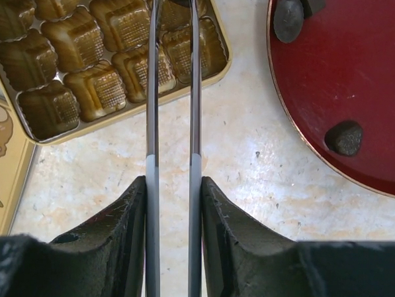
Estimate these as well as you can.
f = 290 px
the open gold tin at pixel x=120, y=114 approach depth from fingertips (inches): 3.3
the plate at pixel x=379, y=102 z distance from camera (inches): 10.3
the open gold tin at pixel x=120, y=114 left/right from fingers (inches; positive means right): -1.8
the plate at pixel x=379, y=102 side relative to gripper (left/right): right
